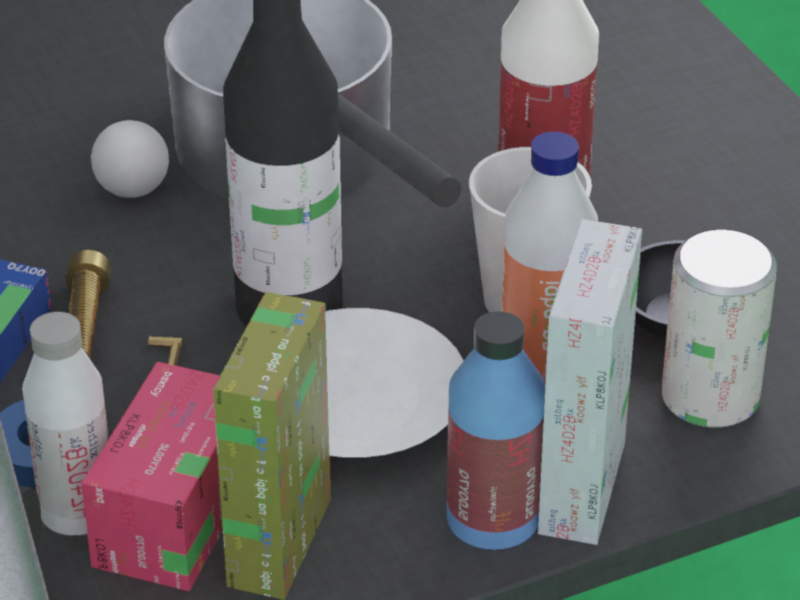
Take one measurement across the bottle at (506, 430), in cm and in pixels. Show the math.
True size ≈ 5.7 cm
Edge pixels: (448, 427), (542, 432)
Size in pixels = √((542 − 448)² + (432 − 427)²) = 94 px
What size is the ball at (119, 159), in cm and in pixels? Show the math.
True size ≈ 5.7 cm
Edge pixels: (91, 159), (168, 159)
Size in pixels = 168 − 91 = 77 px
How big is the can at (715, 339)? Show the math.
True size ≈ 13.2 cm
Edge pixels: (705, 426), (729, 231)
Size in pixels = √((729 − 705)² + (426 − 231)²) = 196 px
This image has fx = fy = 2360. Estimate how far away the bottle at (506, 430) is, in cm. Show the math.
Depth = focal length × true size / size in pixels = 2360 × 5.7 / 94 = 143.1 cm
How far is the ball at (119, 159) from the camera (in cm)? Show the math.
Depth = focal length × true size / size in pixels = 2360 × 5.7 / 77 = 174.7 cm
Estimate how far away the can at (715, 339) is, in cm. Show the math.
Depth = focal length × true size / size in pixels = 2360 × 13.2 / 196 = 158.9 cm
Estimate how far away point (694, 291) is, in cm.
150.5
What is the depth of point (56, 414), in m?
1.433
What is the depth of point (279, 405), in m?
1.360
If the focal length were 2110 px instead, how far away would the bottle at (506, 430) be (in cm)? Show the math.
Depth = focal length × true size / size in pixels = 2110 × 5.7 / 94 = 127.9 cm
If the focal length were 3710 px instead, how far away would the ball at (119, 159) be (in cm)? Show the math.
Depth = focal length × true size / size in pixels = 3710 × 5.7 / 77 = 274.6 cm
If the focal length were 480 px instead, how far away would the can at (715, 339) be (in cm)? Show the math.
Depth = focal length × true size / size in pixels = 480 × 13.2 / 196 = 32.3 cm
